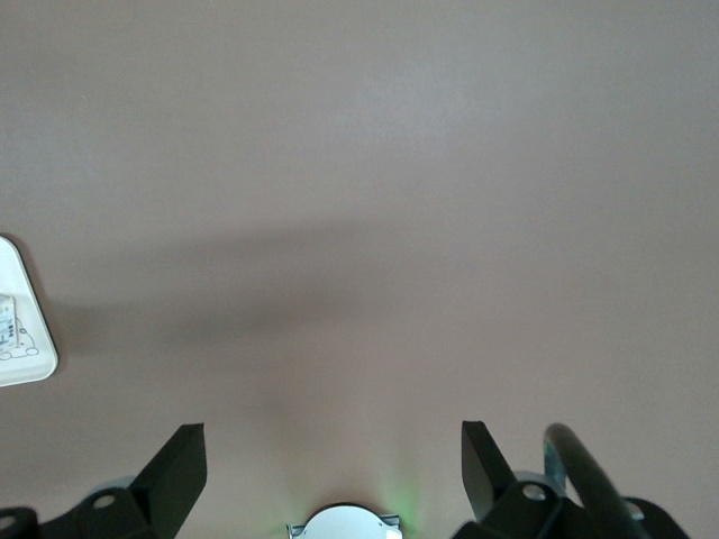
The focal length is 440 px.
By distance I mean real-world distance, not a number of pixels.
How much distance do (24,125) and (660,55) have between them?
817 millimetres

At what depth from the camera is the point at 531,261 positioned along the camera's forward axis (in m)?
0.609

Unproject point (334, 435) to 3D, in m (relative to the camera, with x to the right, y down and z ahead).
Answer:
(-0.043, 0.255, 0.676)

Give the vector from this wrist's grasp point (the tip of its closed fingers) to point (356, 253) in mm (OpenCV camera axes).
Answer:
(3, -85, 440)

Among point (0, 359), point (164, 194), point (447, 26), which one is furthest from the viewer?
point (0, 359)

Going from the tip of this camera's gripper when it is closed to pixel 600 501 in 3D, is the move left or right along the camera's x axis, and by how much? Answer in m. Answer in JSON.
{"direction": "right", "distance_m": 0.064}

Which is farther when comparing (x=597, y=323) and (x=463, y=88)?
(x=597, y=323)

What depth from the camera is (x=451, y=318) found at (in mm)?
629

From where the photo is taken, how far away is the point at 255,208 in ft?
1.925

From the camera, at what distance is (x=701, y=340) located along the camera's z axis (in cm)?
64.2

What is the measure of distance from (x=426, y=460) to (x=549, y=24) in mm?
642

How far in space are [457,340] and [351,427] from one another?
0.700 feet

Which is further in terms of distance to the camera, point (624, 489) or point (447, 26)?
point (624, 489)

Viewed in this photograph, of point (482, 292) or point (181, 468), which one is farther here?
point (482, 292)

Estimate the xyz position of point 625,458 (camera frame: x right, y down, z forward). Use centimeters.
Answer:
(42.3, 30.2, 69.3)

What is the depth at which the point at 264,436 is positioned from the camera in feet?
2.216

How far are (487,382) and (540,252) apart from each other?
210mm

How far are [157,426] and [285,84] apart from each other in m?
0.539

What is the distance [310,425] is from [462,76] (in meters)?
0.541

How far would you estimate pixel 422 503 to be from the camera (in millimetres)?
711

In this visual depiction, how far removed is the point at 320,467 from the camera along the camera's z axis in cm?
69.1

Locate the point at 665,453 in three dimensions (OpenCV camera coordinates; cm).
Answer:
(48.7, 29.2, 69.1)

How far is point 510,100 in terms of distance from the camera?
1.821ft

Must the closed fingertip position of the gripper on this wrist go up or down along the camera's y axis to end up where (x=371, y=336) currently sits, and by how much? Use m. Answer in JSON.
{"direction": "down", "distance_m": 0.035}

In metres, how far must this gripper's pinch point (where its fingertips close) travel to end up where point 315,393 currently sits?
0.513

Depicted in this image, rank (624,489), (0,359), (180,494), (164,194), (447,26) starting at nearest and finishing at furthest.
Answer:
(180,494)
(447,26)
(164,194)
(0,359)
(624,489)

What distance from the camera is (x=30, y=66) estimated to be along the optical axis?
539 mm
